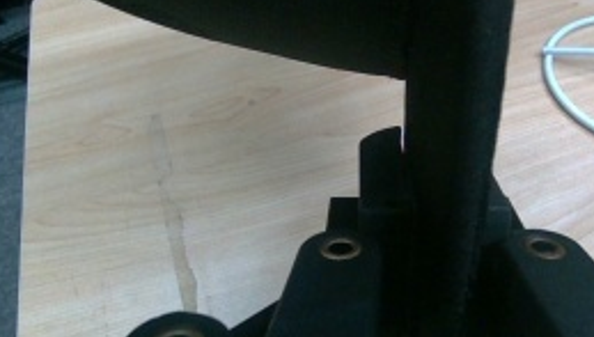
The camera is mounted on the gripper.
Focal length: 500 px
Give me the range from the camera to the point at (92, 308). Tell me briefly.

The point at (92, 308) is at a depth of 0.26 metres.

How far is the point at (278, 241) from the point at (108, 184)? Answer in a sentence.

From the point at (278, 241) to the point at (108, 184) it is 0.11 metres.

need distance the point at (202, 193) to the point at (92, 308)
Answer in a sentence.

A string stretched from the point at (202, 193) to the point at (92, 308) would measure 0.08 metres.

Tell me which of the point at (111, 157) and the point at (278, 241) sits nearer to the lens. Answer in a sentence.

In the depth comparison of the point at (111, 157) and the point at (278, 241), the closer one is the point at (278, 241).

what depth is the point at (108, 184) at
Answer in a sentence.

The camera is separated from the point at (108, 184) by 0.30 metres.

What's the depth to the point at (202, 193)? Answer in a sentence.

The z-distance from the camera to the point at (202, 193) is 0.29 metres.

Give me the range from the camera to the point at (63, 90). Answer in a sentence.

The distance between the lens and the point at (63, 90) is 0.35 metres.

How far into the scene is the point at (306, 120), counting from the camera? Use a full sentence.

The distance between the camera and the point at (306, 120) comes out to 0.32 metres.

